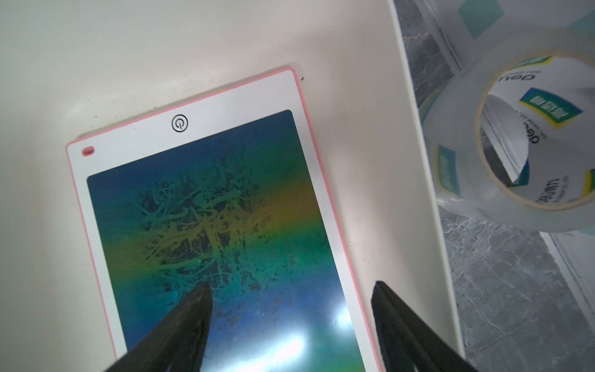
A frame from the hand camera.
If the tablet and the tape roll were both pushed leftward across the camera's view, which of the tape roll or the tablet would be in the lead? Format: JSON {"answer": "the tablet"}
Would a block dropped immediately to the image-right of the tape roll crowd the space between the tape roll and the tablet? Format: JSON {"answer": "no"}
